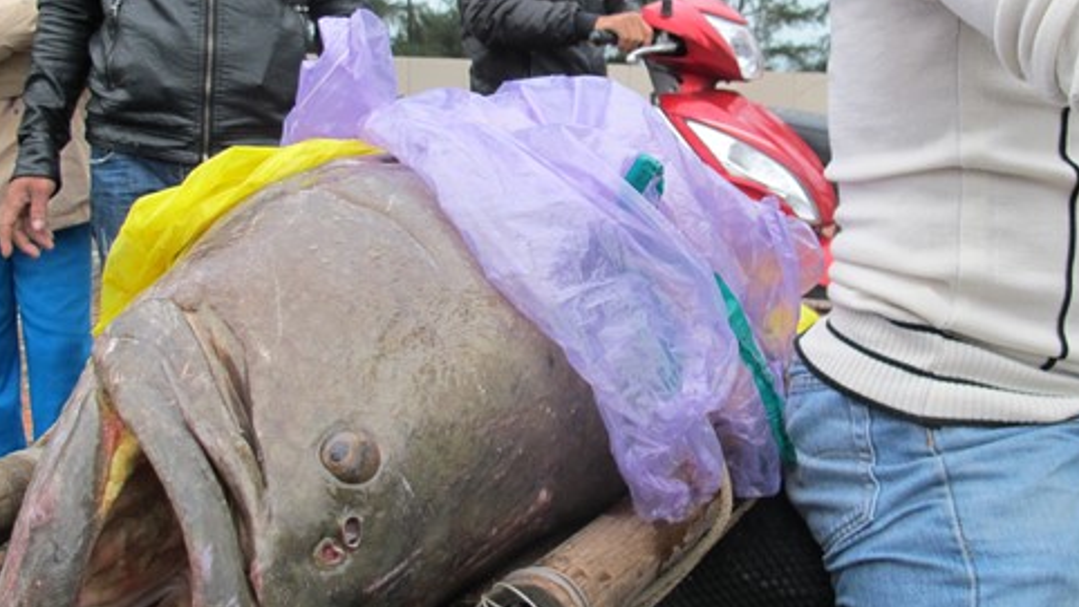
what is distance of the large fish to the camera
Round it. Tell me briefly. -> Roughly 1.5 meters from the viewpoint.
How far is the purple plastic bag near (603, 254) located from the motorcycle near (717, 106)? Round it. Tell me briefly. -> Approximately 2.4 meters.
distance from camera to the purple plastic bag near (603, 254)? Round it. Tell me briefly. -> Somewhere near 1.7 meters.
